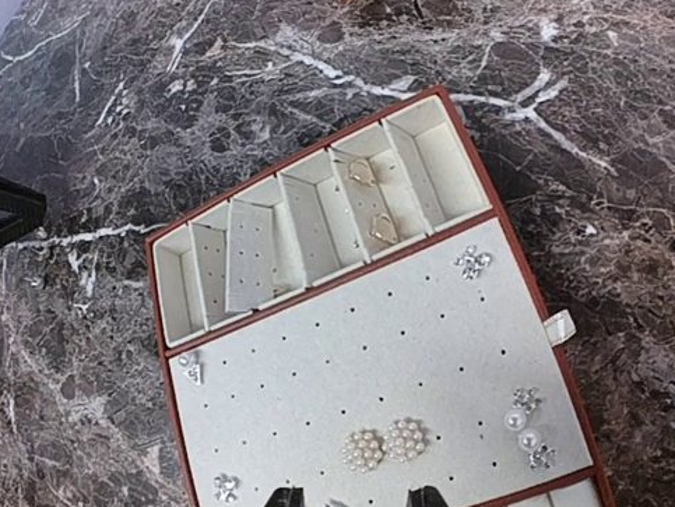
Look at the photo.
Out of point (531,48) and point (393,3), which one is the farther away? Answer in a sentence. Point (393,3) is further away.
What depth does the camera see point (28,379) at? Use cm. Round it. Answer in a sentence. It's roughly 28 cm from the lens.
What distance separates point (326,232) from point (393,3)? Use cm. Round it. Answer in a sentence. My estimate is 14 cm.
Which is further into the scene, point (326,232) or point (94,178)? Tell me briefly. point (94,178)
